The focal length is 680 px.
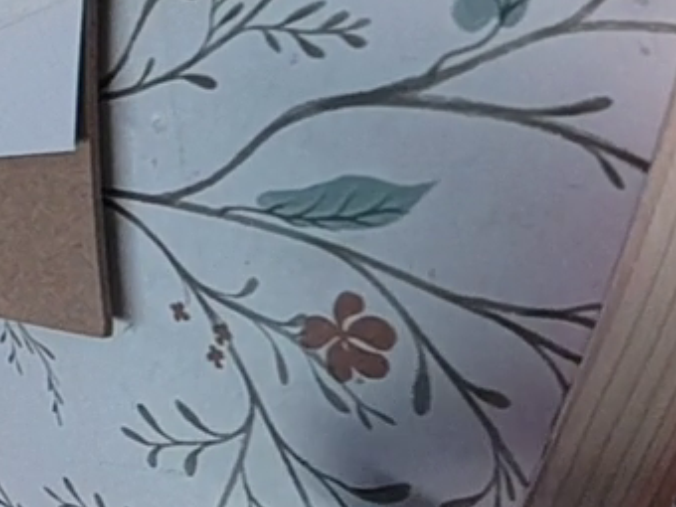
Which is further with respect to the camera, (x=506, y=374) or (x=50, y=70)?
(x=50, y=70)

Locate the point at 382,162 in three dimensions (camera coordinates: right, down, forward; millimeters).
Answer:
(7, -13, 99)

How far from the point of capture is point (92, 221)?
0.120 meters

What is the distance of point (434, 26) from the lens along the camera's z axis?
3.60 inches

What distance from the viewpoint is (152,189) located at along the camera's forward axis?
119 millimetres

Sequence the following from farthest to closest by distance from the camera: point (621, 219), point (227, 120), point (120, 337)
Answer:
1. point (120, 337)
2. point (227, 120)
3. point (621, 219)

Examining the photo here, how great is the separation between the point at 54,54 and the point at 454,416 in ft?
0.317

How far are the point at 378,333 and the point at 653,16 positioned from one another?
6.1cm

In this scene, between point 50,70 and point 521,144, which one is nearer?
point 521,144

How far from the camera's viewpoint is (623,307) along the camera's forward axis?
70mm

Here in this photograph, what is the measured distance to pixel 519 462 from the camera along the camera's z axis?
98 mm

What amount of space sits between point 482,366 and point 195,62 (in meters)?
0.068

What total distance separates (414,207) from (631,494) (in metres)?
0.050

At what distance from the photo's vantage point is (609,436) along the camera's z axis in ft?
0.236

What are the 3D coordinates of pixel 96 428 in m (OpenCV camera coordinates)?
(-0.053, 0.038, 0.139)

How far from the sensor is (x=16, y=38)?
0.406ft

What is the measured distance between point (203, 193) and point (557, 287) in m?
0.060

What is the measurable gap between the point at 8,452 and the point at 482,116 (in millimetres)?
144

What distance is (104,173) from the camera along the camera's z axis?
0.124 metres

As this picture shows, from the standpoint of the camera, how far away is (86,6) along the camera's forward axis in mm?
114

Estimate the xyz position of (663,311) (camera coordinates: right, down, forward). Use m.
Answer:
(0.035, 0.007, 0.068)

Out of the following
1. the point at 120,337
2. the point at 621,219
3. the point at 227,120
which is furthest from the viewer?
the point at 120,337

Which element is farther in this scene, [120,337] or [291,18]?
[120,337]
